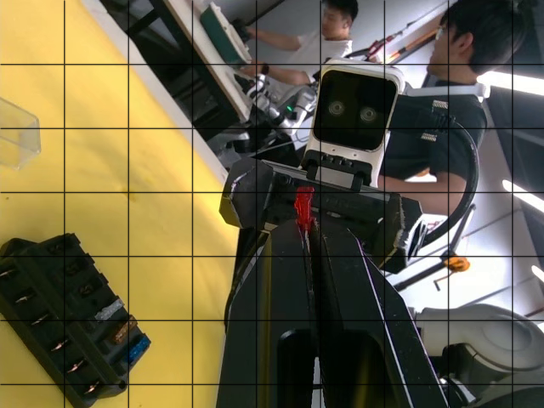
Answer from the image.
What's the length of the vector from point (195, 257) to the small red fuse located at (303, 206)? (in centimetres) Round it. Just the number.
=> 27
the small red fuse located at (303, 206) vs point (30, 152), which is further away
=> point (30, 152)
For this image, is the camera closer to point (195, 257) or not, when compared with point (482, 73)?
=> Yes.
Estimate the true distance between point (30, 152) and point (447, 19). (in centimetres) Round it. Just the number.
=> 109
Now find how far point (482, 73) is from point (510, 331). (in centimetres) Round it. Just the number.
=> 88
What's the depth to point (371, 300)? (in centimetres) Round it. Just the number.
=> 6
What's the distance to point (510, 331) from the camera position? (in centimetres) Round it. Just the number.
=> 29
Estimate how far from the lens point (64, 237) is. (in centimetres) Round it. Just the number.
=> 19
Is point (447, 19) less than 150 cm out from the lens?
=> Yes.
